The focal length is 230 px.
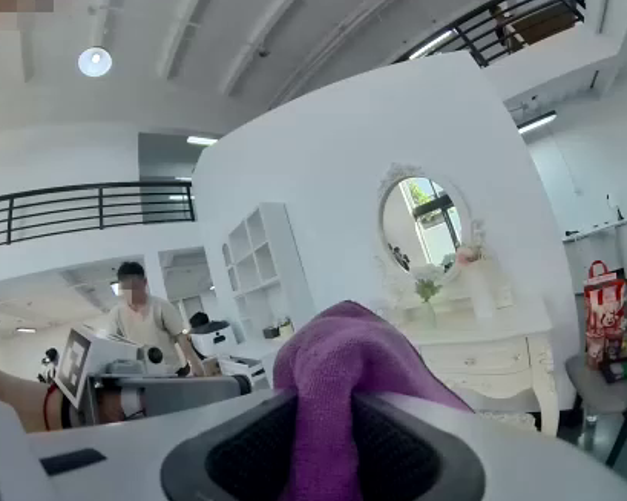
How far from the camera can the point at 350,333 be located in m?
0.107

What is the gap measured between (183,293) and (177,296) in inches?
5.03

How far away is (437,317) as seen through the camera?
100.7cm

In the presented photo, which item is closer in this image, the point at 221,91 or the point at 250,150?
the point at 250,150

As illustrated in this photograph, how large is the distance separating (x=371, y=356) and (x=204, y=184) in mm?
3902

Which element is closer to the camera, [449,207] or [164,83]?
[449,207]

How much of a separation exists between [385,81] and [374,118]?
24.9cm

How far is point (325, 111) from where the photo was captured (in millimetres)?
1608

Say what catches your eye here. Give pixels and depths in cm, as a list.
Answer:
- cloth (330, 426): 8.3 cm

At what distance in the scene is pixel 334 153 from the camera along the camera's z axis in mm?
1575

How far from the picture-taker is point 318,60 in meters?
4.399

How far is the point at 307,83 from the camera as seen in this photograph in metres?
4.871

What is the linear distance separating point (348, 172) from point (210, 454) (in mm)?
1584

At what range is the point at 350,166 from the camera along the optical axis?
1.484 metres

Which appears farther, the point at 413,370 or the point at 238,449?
the point at 413,370

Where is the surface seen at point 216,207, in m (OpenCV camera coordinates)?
(-1.317, -0.599, 3.048)

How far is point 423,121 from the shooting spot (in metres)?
1.104

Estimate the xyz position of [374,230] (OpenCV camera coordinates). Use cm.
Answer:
(37.4, -12.5, 138.5)
